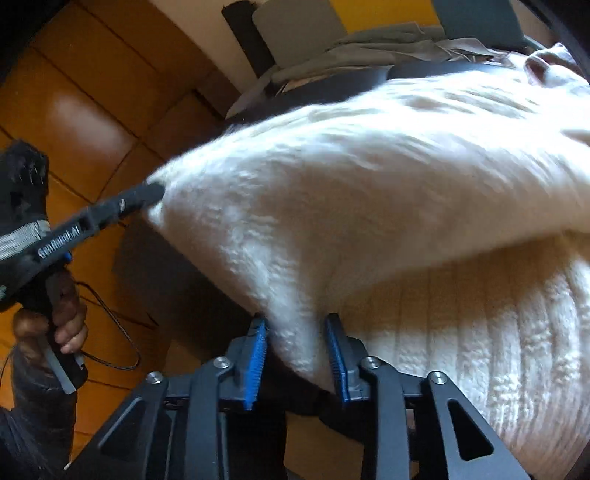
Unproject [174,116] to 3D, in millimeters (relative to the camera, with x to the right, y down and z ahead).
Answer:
(-589, -681, 864)

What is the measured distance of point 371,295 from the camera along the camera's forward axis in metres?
0.134

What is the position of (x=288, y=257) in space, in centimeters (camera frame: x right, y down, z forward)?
(-0.2, 0.3, 11.6)

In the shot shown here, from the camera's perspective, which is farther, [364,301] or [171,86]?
[171,86]

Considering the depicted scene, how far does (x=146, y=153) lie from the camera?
31.91 inches

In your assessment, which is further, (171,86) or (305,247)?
(171,86)

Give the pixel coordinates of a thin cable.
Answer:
[114,318]

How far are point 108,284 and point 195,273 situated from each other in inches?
31.98

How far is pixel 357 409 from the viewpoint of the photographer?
6.0 cm

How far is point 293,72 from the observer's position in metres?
0.649

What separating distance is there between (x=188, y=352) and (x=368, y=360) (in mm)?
240

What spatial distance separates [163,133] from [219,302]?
3.369 ft

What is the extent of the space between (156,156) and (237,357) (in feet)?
3.640

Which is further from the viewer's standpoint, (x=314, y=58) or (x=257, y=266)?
(x=314, y=58)

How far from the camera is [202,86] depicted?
0.920 metres

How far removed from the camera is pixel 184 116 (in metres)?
0.903

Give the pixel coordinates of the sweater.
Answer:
(350,177)

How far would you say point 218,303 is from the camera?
0.247 meters

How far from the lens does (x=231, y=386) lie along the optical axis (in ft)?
0.210
